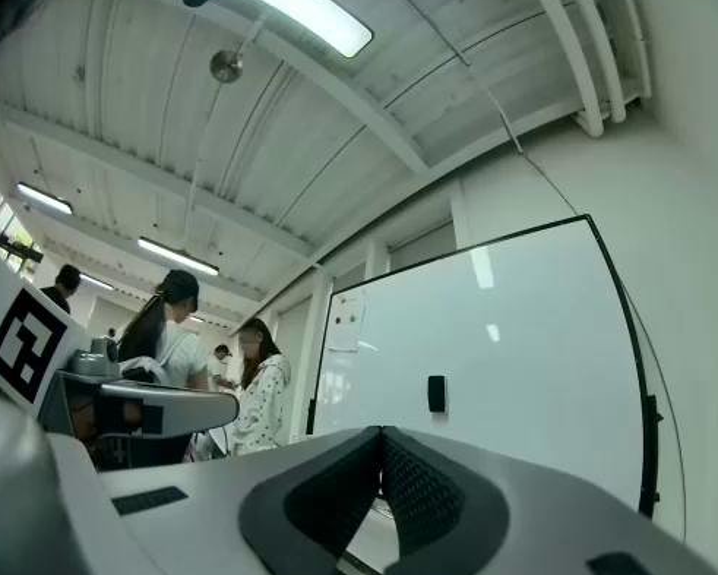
Find the depth of the eraser at (437, 392).
1) 0.59 metres 2) 0.93 metres
Answer: 1) 0.59 metres
how far away is the spot at (214, 176) from the camera in this shot
1) 0.44 metres 2) 0.94 metres 3) 2.01 metres 4) 0.20 metres
Answer: 3) 2.01 metres
Could you figure out which of the spot at (261, 386) and the spot at (443, 125) is farther away?
1) the spot at (443, 125) 2) the spot at (261, 386)
Answer: 1) the spot at (443, 125)
depth from camera for the spot at (552, 220)
1) 0.89 metres 2) 0.41 metres
Answer: 1) 0.89 metres
